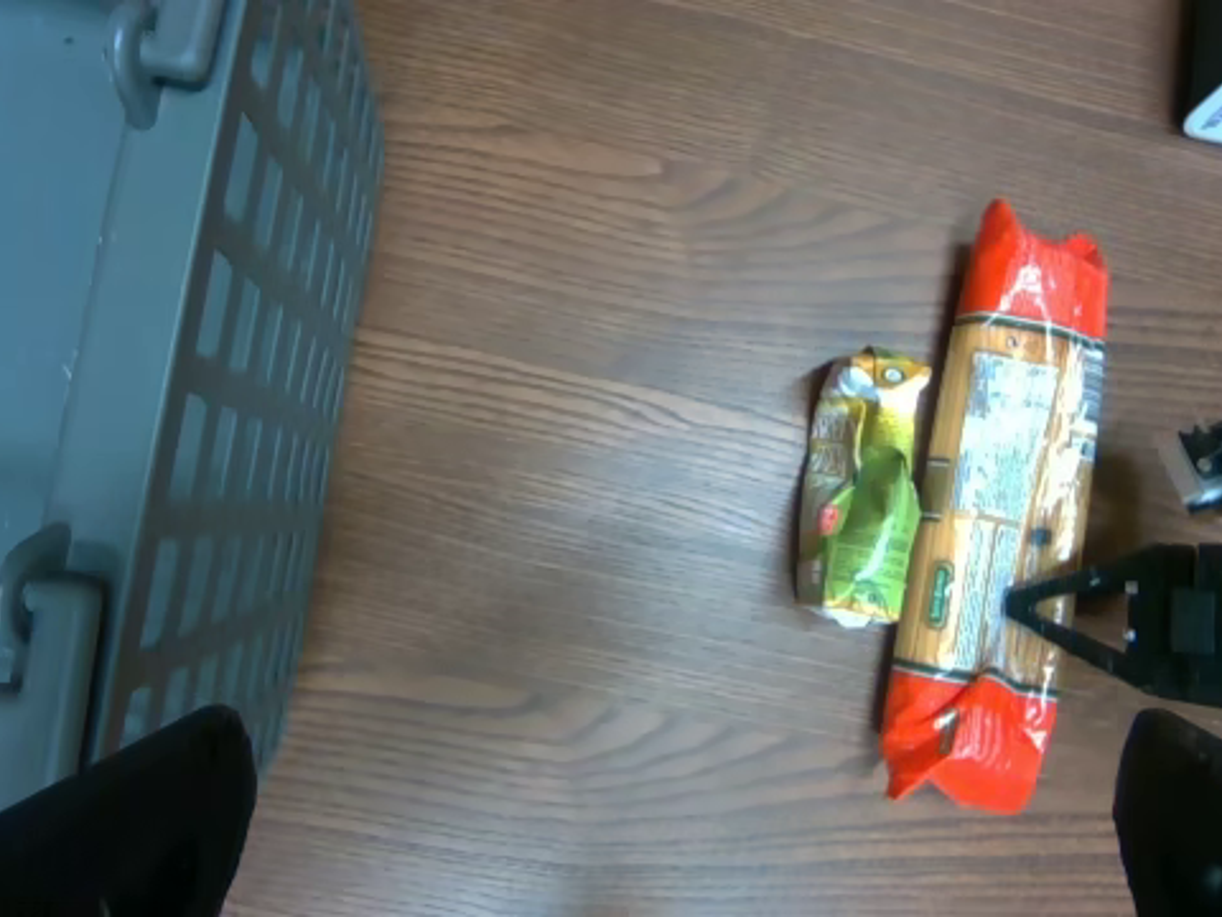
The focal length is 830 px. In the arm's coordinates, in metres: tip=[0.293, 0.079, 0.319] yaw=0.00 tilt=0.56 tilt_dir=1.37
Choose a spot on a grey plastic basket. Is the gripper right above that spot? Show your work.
Grey plastic basket: pixel (113, 266)
Where the gripper would land: (589, 588)
Gap right in the image: about -0.110 m
Gap up in the image: about 0.082 m
Image right, in the arm's axes = (cos(yaw), sin(yaw)) = (cos(0.00), sin(0.00)) = (1.000, 0.000)
Image up, in the arm's axes = (-sin(yaw), cos(yaw)) = (0.000, 1.000)
Move = gap right * image right + gap up * image up = -0.110 * (1.000, 0.000) + 0.082 * (0.000, 1.000) = (-0.110, 0.082) m
Target = tip + move = (0.293, 0.079) + (-0.110, 0.082) = (0.183, 0.161) m
Distance to move = sqrt((-0.110)^2 + 0.082^2) = 0.137 m
Lined up (within 0.02 m)? 0.137 >= 0.02, so no
